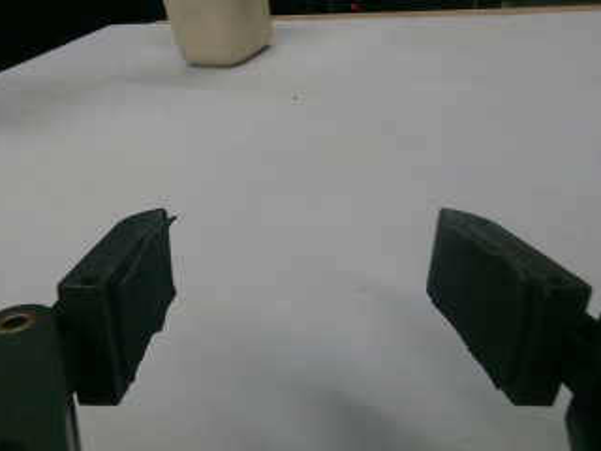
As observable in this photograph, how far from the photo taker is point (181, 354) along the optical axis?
0.148m

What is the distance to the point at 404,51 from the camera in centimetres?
35.6

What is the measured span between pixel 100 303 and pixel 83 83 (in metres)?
0.447

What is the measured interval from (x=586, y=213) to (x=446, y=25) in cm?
28.1

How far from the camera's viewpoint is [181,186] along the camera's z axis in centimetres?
23.6

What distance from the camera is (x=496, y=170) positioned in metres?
0.209

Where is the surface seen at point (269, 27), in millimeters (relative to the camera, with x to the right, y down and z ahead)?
(-32, -199, 407)

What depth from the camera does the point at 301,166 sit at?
0.774ft

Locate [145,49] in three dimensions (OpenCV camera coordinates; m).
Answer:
(-0.195, -0.221, 0.497)

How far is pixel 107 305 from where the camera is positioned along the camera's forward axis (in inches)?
2.56

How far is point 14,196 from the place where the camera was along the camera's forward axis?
0.255 meters

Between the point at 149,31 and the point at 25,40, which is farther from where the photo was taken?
the point at 25,40

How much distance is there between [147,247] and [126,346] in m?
0.020

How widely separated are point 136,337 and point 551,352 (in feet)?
0.242

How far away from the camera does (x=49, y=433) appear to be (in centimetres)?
4.4

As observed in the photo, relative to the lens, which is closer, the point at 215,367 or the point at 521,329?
the point at 521,329

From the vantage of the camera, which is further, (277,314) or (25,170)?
(25,170)
